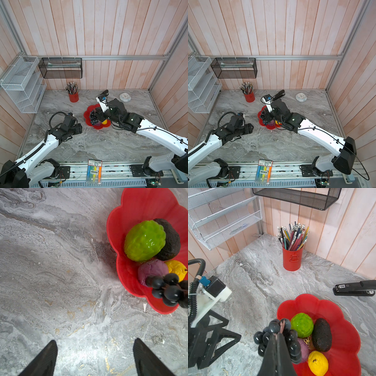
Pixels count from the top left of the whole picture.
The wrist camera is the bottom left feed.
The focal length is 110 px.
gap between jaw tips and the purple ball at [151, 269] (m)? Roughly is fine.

0.17 m

